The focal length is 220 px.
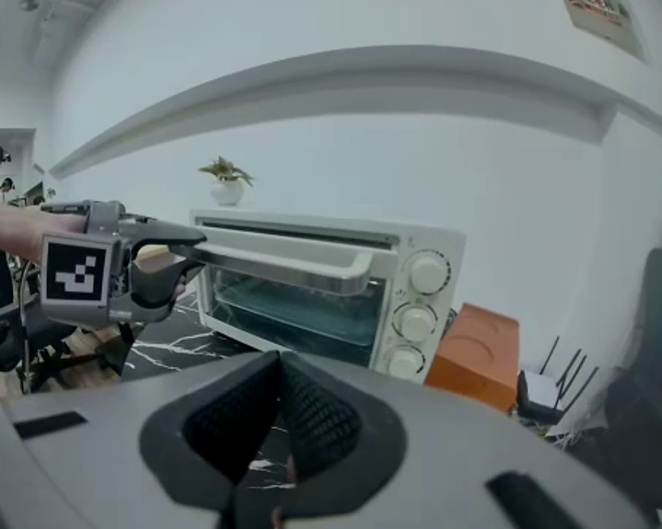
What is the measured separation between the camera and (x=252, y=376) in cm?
8.3

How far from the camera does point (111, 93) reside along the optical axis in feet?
2.362

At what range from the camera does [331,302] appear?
0.319 meters

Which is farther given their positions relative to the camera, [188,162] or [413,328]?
[188,162]

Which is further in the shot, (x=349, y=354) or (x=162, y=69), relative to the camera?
(x=162, y=69)

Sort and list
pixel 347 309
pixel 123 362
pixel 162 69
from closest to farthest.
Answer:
pixel 347 309
pixel 162 69
pixel 123 362

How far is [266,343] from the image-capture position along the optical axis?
0.363m

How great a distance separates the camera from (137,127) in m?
0.896

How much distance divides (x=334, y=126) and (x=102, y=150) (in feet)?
6.298

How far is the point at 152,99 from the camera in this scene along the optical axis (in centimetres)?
67.2

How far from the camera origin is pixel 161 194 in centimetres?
99.7

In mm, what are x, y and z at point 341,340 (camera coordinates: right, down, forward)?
(18, 114, 328)

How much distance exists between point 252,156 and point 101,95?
4.749 feet

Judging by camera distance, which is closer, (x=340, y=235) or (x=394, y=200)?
(x=340, y=235)

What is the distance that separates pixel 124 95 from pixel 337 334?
1652mm

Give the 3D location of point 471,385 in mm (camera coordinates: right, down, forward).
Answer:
(212, 178, 291)

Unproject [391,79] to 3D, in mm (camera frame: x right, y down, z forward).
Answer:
(244, -639, 629)

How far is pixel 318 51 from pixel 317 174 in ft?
1.390

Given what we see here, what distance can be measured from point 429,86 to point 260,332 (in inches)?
35.60

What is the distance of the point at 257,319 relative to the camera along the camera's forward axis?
0.369 m

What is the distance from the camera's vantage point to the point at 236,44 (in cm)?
53.8

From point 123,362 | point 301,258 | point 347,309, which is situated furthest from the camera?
point 123,362

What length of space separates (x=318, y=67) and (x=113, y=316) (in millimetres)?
897
